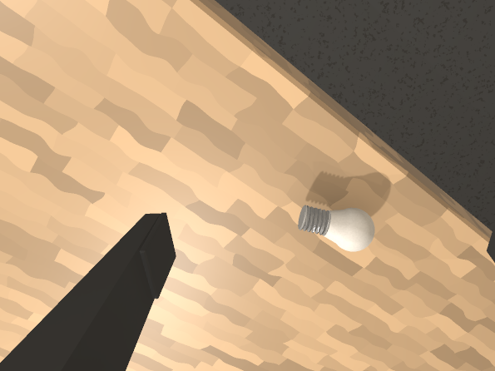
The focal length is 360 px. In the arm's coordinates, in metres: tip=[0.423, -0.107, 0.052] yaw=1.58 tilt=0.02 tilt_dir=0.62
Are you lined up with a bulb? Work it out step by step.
Bulb: at (339, 226)
Where the gripper would land: (313, 122)
Offset right in the image ≈ 0.014 m
Offset up in the image ≈ -0.050 m
Image right, in the arm's axes = (cos(yaw), sin(yaw)) = (cos(1.58), sin(1.58)) = (-0.009, 1.000)
Image up, in the arm's axes = (-sin(yaw), cos(yaw)) = (-1.000, -0.009)
Move = offset right * image right + offset up * image up = 0.014 * (-0.009, 1.000) + (-0.050) * (-1.000, -0.009) = (0.050, 0.014) m
Target = tip + move = (0.423, -0.107) + (0.050, 0.014) = (0.473, -0.093) m
Distance to move = sqrt(0.050^2 + 0.014^2) = 0.052 m
Lined up (within 0.02 m)? 0.052 >= 0.02, so no
